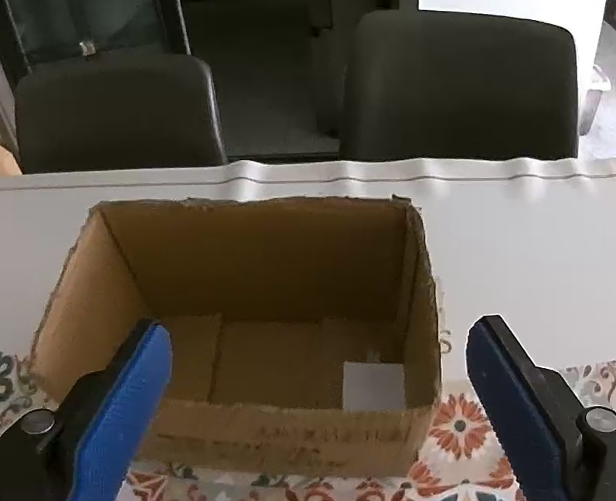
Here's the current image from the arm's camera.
Query: how far away is pixel x=255, y=31 from the camera in this shot
Result: 2584mm
Query: how far away is pixel x=520, y=448 from the camera in this shot
Result: 86mm
Query: how far away is pixel x=265, y=273 from the camera in this shot
Result: 370mm
Query: how far away is pixel x=421, y=475 from the camera in this shot
Result: 326mm
